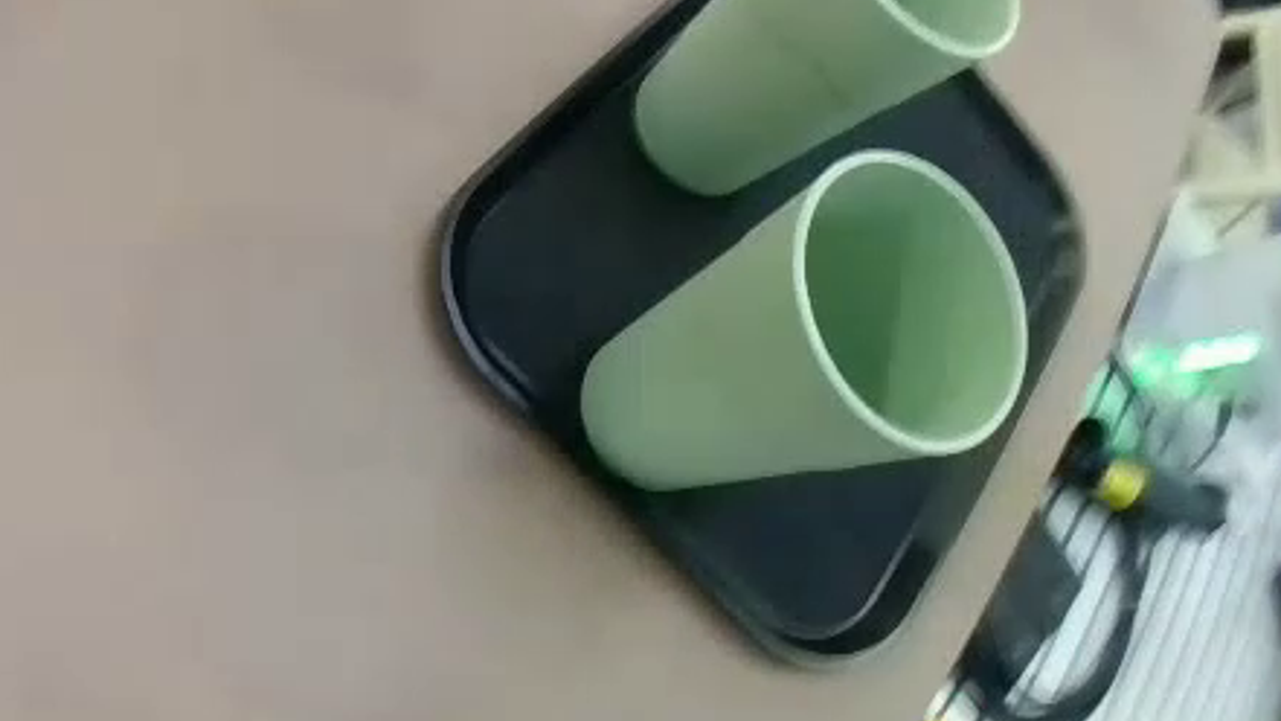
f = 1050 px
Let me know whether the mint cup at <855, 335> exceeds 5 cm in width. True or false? True
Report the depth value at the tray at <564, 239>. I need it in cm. I'd estimate 39.7 cm.
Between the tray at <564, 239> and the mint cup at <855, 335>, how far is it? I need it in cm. Straight line: 12.2 cm.
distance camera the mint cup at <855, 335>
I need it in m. That's 0.333 m.
